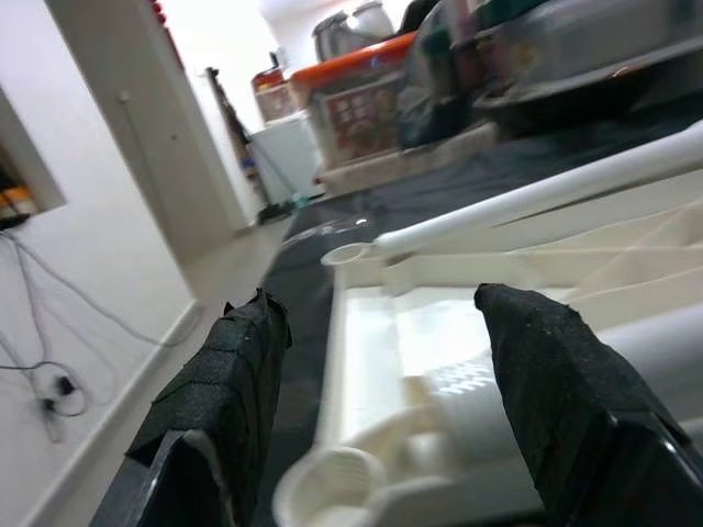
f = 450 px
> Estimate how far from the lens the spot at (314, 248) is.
About 27.5 inches.
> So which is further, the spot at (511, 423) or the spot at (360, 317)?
The spot at (360, 317) is more distant.
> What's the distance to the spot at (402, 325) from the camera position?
Close to 15.7 inches.
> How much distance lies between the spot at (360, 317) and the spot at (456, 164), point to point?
22.8 inches
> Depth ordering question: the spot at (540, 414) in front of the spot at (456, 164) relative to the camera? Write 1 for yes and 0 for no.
1
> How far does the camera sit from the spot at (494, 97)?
Somewhere near 39.7 inches.
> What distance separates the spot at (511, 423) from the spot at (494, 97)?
Roughly 41.1 inches in a straight line.
